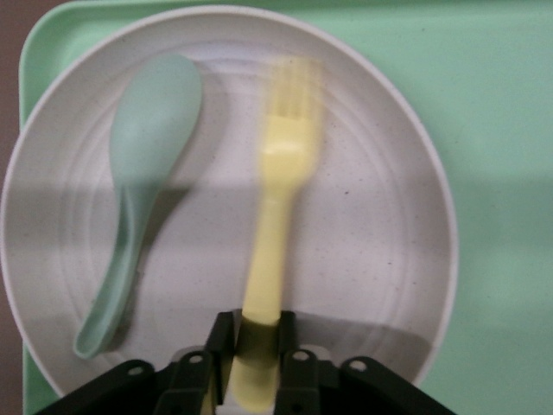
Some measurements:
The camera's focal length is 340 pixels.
The photo places the spot at (x=187, y=359) at a depth of twelve centimetres.
The camera is separated from the fork at (x=275, y=217) by fourteen centimetres.
The camera depth at the spot at (x=385, y=85) is twelve centimetres.
